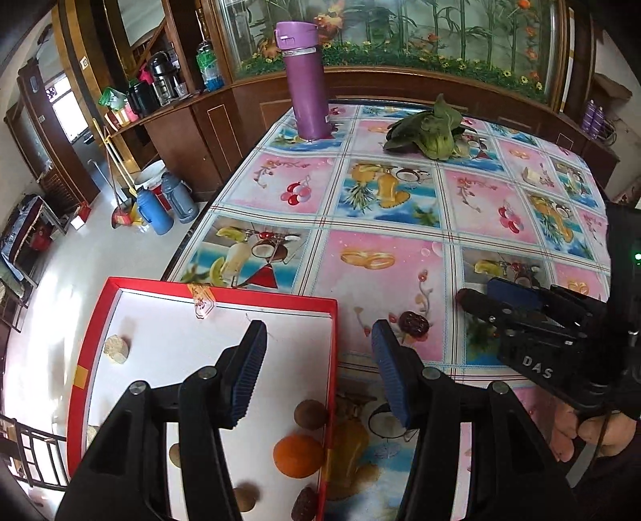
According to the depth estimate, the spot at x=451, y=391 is 0.07 metres from the camera.
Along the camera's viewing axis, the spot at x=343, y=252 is 0.25 metres out.
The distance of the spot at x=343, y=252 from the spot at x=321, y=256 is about 0.02 metres.
